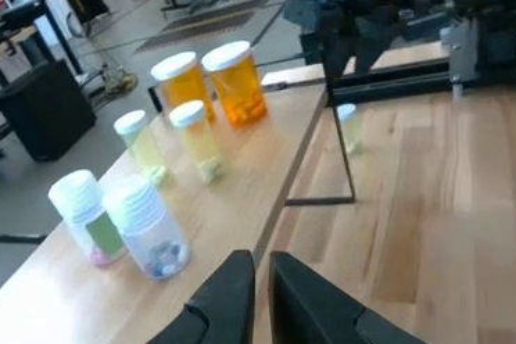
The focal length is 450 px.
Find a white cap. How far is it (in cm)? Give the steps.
Location: (233, 52)
Endpoints: (203, 67), (248, 44)
Apparent span = sqrt((248 - 203)**2 + (67 - 44)**2) = 51 px
Real span ~ 4.3 cm
Depth = focal length * real span / apparent span = 450 * 4.3 / 51 = 37.9 cm
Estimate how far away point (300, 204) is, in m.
0.53
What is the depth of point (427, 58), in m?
0.68
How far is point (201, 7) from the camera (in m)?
5.07
